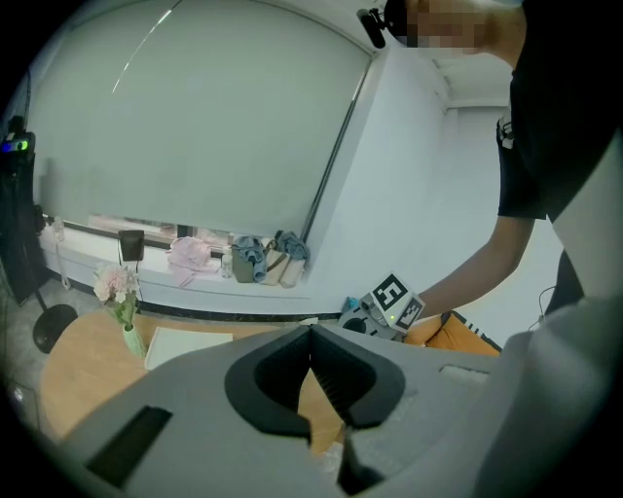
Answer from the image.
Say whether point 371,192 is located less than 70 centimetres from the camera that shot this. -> No.
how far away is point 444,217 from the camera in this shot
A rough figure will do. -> 116 centimetres.
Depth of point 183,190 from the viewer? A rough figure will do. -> 75 centimetres.
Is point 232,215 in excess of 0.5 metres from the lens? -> Yes.
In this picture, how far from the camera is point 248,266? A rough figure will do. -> 88 centimetres.
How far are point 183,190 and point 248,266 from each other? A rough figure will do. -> 68 centimetres.
